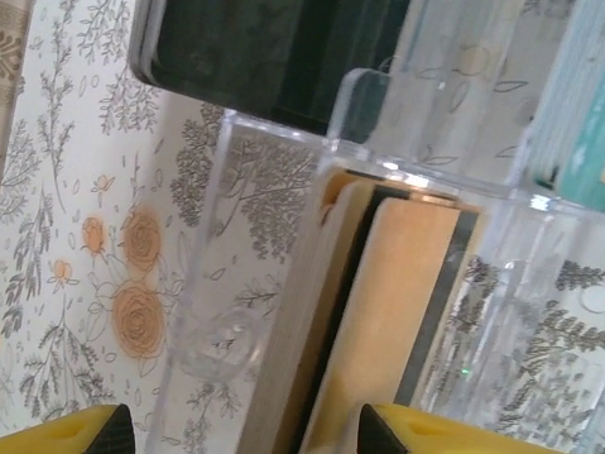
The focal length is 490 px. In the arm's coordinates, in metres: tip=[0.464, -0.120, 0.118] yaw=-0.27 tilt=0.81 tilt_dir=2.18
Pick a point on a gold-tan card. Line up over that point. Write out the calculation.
Gold-tan card: pixel (408, 297)
Where the gripper would land: (246, 427)
Gap right in the image ≈ 0.025 m
Gap up in the image ≈ 0.025 m
Image right, in the arm's axes = (cos(yaw), sin(yaw)) = (cos(-0.27), sin(-0.27)) = (0.964, -0.267)
Image up, in the arm's axes = (-sin(yaw), cos(yaw)) = (0.267, 0.964)
Move = gap right × image right + gap up × image up = 0.025 × (0.964, -0.267) + 0.025 × (0.267, 0.964) = (0.031, 0.017) m
New position = tip + move = (0.464, -0.120) + (0.031, 0.017) = (0.495, -0.103) m
Distance to move = √(0.031² + 0.017²) = 0.035 m
Lined up to begin with (within 0.02 m)? 0.035 ≥ 0.02, so no
